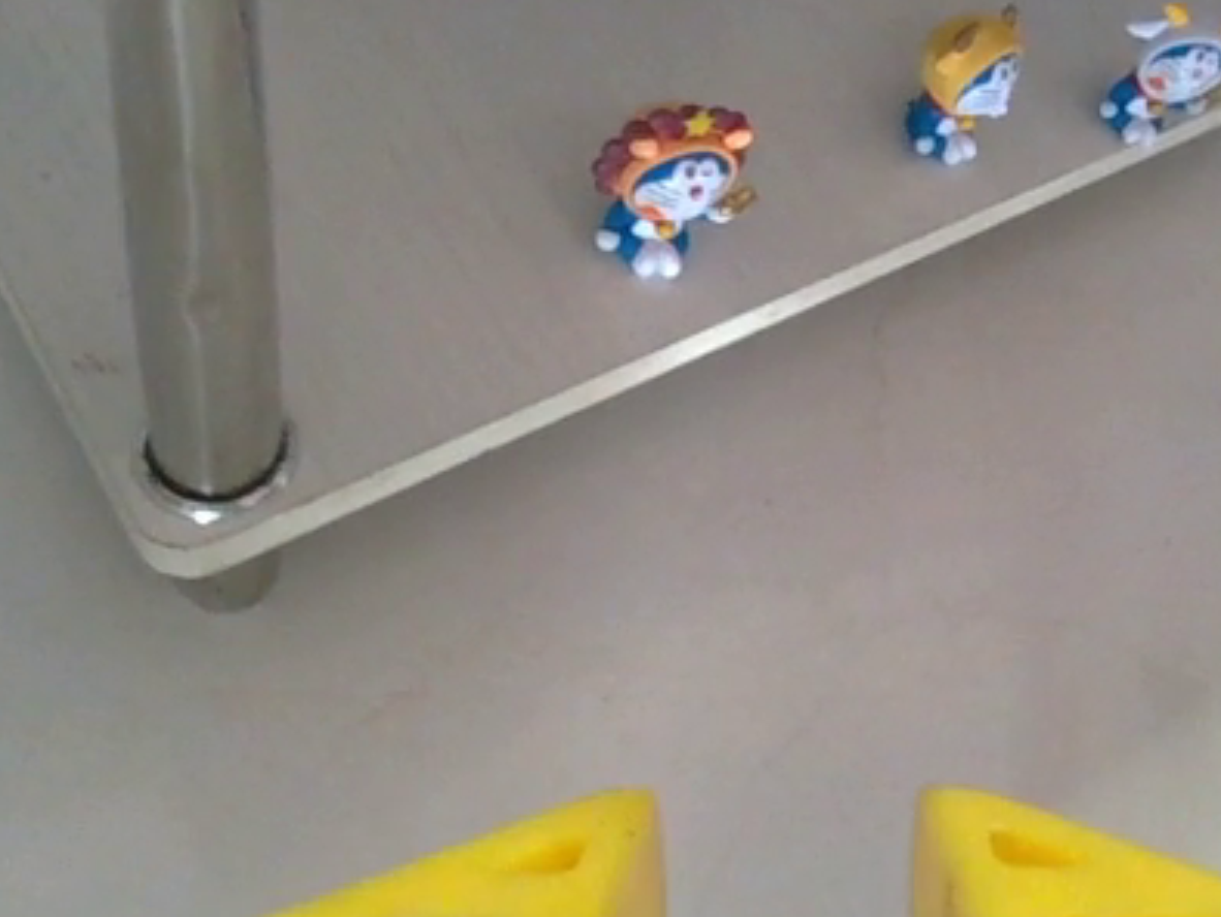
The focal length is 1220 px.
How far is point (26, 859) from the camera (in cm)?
25.8
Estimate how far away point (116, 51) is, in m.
0.151
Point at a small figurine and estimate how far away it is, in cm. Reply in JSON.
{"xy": [974, 51], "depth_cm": 33.7}
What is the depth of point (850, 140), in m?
0.358
